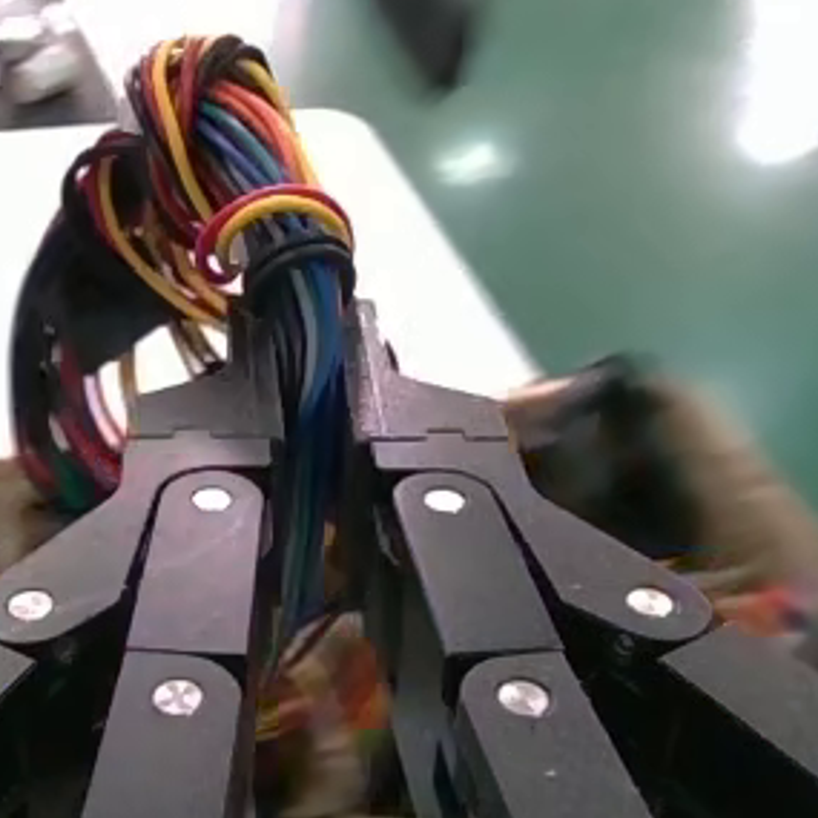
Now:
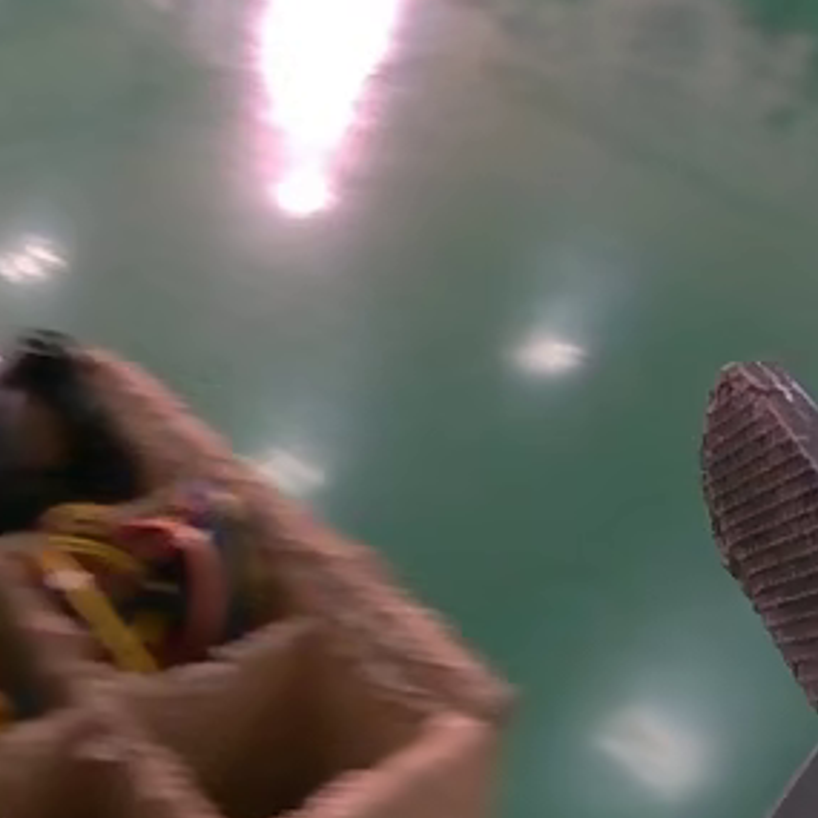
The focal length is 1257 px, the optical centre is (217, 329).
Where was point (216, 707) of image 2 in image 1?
out of view
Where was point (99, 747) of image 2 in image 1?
out of view
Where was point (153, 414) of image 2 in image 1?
[738, 479]
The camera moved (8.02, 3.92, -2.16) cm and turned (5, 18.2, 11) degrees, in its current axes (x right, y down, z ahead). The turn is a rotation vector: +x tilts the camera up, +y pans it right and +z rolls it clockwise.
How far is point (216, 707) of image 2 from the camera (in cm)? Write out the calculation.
Same point in image 1: out of view, so can't triangulate
Depth by eye ≈ 45.1 cm
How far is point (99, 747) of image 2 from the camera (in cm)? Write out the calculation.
Same point in image 1: out of view, so can't triangulate
Depth by eye ≈ 42.0 cm
